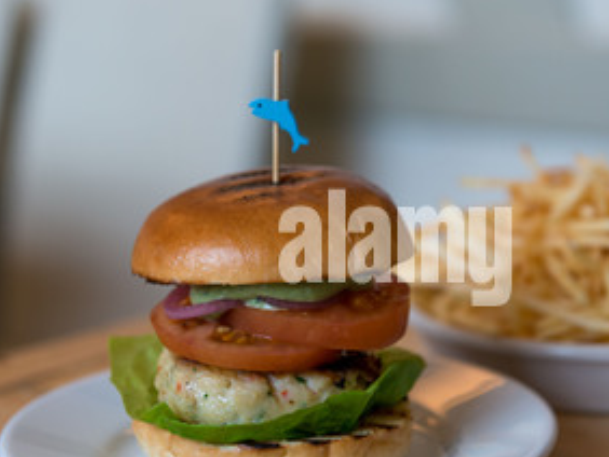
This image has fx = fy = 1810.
> Length of the straight line joining the fish patty at column 253, row 389 and the toasted brioche bun at column 253, row 227 (m)?
Around 0.060 meters
> I want to know how far the fish patty at column 253, row 389 is from the camera. In m, please.
Around 0.665 meters
> How much distance separates the camera from the toasted brioche bun at column 253, row 227 (m)?
Around 0.657 meters
> Give me the longest visible dimension of the toasted brioche bun at column 253, row 227. In m, please.
Around 0.096 meters
